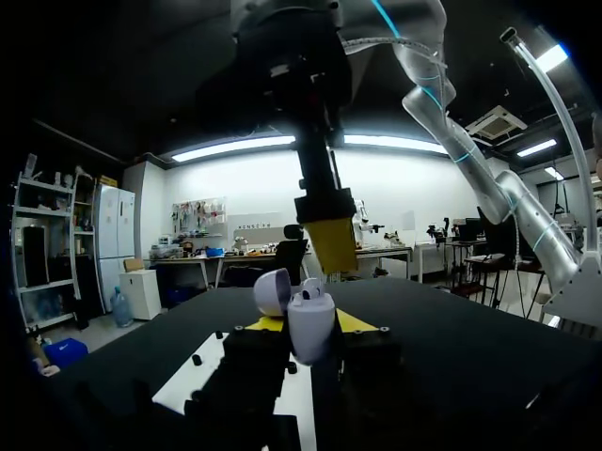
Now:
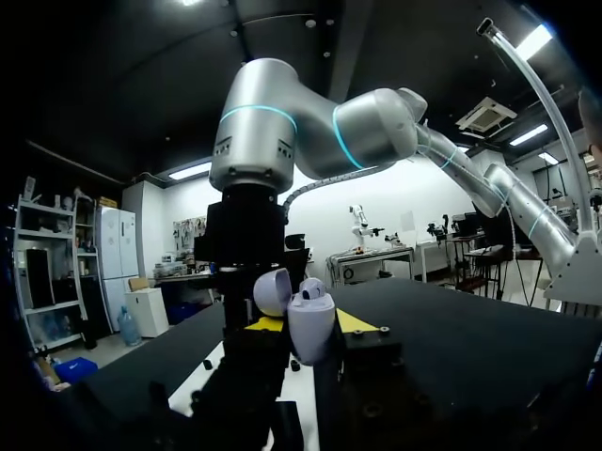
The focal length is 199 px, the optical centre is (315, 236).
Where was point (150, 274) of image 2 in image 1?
[145, 256]
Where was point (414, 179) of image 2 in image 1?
[418, 180]
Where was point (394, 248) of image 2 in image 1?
[393, 246]
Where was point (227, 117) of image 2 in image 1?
moved
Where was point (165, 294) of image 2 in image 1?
[159, 276]
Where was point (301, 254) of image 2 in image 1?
[299, 245]
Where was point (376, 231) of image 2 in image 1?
[376, 228]
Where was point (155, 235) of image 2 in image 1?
[154, 216]
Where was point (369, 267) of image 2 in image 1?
[366, 263]
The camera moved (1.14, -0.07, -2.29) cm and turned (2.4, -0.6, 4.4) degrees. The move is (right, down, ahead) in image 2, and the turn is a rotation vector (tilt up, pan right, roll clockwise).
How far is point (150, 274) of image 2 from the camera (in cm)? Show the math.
Same point in image 1: (145, 256)
Lens distortion: too large to triangulate
Estimated depth ≈ 247.5 cm
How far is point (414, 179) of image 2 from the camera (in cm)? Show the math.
Same point in image 1: (418, 180)
Lens distortion: too large to triangulate
Estimated depth ≈ 323.7 cm
